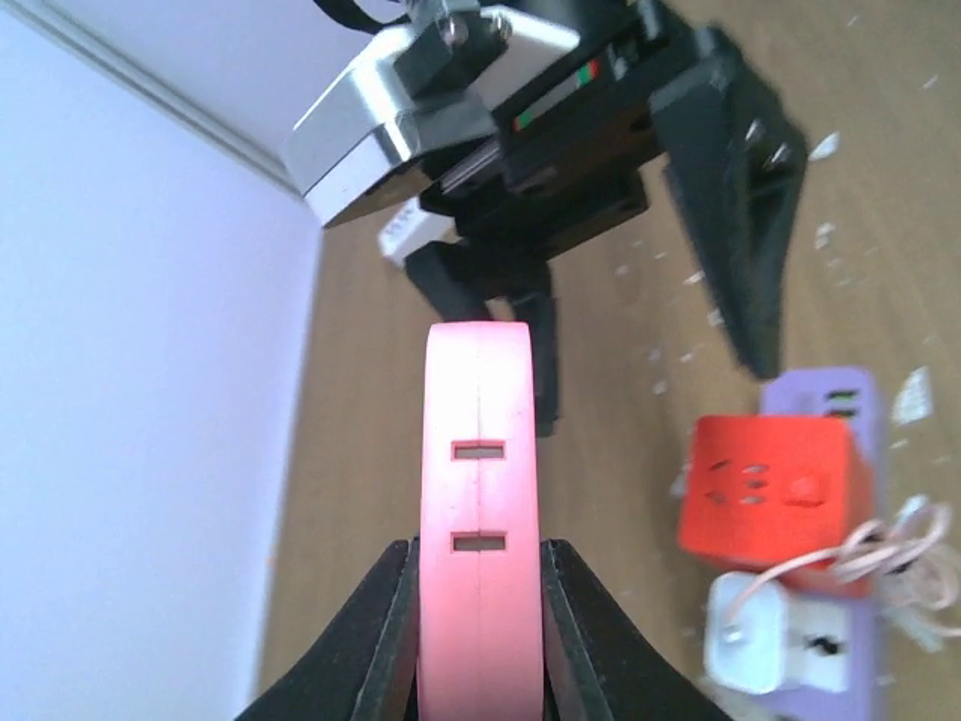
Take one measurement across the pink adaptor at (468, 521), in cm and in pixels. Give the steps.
Real span ≈ 1.6 cm
Edges: (421, 521), (536, 521)
Span in pixels = 536 - 421 = 115 px
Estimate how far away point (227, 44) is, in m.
0.683
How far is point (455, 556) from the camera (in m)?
0.080
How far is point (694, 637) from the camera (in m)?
0.311
